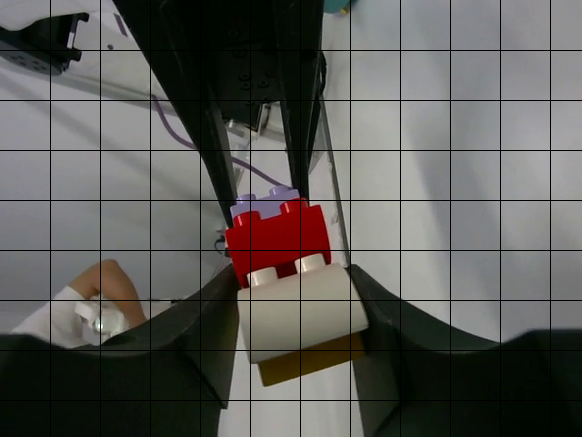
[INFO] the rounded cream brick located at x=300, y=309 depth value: 95mm
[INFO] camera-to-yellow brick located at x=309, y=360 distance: 98mm
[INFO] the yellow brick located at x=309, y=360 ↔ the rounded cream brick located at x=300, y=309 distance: 15mm
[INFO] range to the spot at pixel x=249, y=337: 95mm
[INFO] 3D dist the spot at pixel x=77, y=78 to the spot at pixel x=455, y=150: 774mm
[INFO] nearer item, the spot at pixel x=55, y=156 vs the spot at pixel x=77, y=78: The spot at pixel x=77, y=78
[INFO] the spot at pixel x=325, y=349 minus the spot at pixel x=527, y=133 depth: -140mm
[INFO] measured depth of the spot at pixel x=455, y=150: 294mm
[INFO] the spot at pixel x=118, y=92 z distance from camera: 804mm
